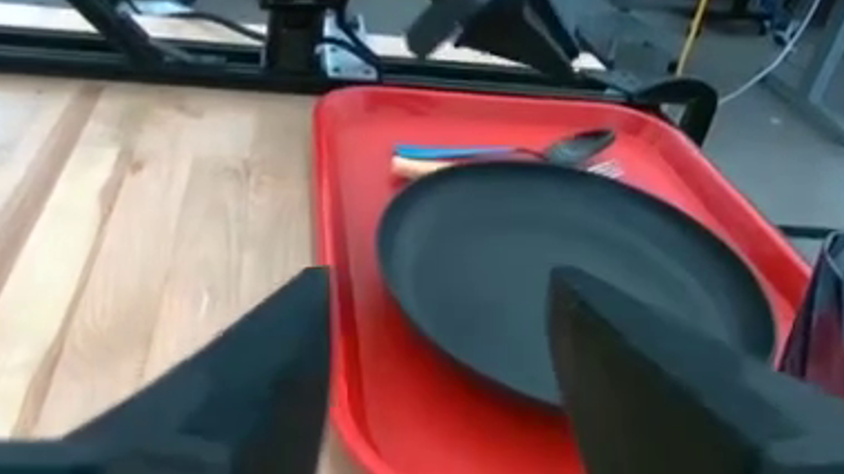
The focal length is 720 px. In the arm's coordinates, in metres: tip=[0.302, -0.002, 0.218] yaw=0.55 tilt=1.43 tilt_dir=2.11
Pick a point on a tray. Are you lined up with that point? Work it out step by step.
Tray: pixel (462, 446)
Where the gripper would land if lowered straight down: below the picture
Gap right in the picture ≈ 0.060 m
Gap up in the picture ≈ 0.157 m
Picture right, in the arm's axes = (cos(yaw), sin(yaw)) = (cos(0.55), sin(0.55)) = (0.853, 0.523)
Picture up, in the arm's axes = (-sin(yaw), cos(yaw)) = (-0.523, 0.853)
Move = gap right * picture right + gap up * picture up = 0.060 * (0.853, 0.523) + 0.157 * (-0.523, 0.853) = (-0.031, 0.165) m
Goal = tip + move = (0.302, -0.002) + (-0.031, 0.165) = (0.271, 0.163) m
Distance to move = sqrt((-0.031)^2 + 0.165^2) = 0.168 m
Lined up (within 0.02 m)? 0.168 >= 0.02, so no
